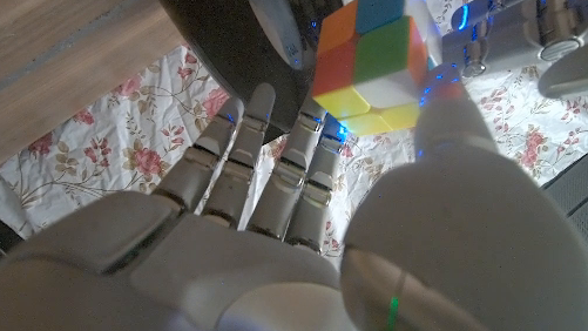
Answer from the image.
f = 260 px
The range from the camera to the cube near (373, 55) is 11.7 cm.
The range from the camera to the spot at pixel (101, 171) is 54.1 cm.
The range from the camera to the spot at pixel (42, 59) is 27.6 cm.
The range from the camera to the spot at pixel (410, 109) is 12.4 cm.
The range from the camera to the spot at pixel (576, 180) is 121.6 cm.
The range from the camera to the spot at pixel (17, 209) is 51.4 cm.
